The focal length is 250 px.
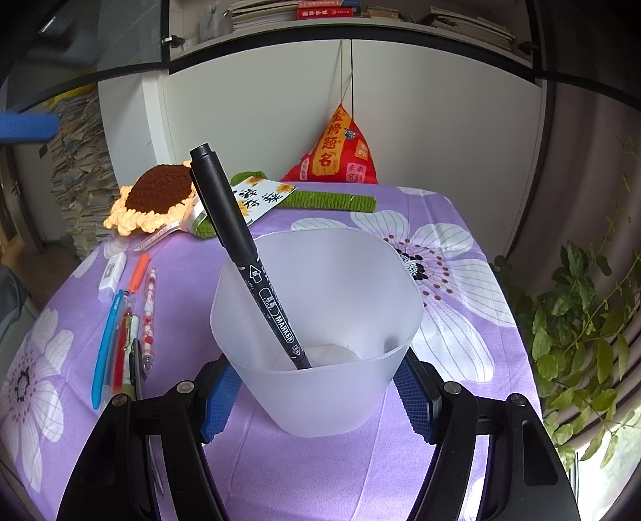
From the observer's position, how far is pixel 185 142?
0.551 metres

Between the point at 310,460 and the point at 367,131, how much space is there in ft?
1.946

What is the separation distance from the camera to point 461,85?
0.370m

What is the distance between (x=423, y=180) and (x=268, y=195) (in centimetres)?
43.7

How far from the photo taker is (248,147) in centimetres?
55.5

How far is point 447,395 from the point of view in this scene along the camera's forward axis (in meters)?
0.069

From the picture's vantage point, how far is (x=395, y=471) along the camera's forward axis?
9.8cm

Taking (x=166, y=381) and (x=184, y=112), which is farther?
(x=184, y=112)

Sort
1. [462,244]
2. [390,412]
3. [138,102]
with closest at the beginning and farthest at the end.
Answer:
[390,412]
[462,244]
[138,102]

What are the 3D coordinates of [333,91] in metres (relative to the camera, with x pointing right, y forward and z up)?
(0.032, 0.442, 0.408)

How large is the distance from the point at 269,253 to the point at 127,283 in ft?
0.727

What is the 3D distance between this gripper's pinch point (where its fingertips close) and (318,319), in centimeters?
2.1

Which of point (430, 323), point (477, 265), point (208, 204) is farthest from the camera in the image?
point (477, 265)

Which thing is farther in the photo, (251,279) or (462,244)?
(462,244)

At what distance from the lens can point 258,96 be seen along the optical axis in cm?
46.1

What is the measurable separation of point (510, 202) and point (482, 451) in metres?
0.697

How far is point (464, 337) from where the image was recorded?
16.2 centimetres

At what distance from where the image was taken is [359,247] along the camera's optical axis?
0.119 meters

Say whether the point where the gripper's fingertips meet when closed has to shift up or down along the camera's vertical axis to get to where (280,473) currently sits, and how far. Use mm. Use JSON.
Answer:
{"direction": "down", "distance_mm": 71}

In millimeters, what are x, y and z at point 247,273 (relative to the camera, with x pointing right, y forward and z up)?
(-23, 79, 0)

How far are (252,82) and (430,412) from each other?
647 millimetres

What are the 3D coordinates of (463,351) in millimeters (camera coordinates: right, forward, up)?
(106, 154, -57)

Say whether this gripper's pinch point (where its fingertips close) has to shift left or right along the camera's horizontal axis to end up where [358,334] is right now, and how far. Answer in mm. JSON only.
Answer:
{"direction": "right", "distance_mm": 23}

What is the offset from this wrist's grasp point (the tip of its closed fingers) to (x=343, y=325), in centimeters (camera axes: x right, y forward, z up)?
(1.4, 1.9, 0.5)

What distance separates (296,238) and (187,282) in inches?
6.25

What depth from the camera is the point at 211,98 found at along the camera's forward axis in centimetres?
46.4

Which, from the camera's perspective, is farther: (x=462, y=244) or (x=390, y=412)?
(x=462, y=244)
